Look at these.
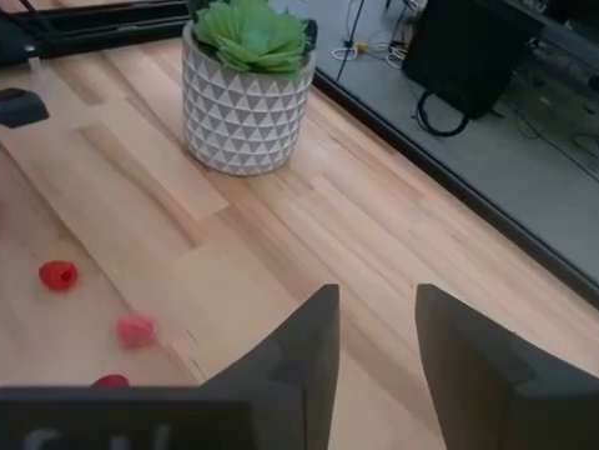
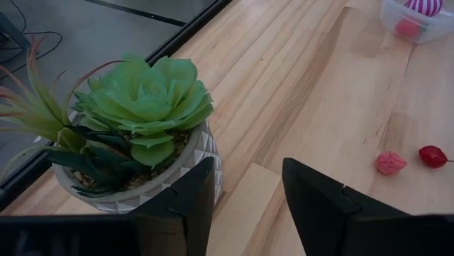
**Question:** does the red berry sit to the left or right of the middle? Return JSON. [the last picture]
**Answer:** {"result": "right"}

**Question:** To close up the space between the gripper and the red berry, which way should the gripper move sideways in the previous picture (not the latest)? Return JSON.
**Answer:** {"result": "left"}

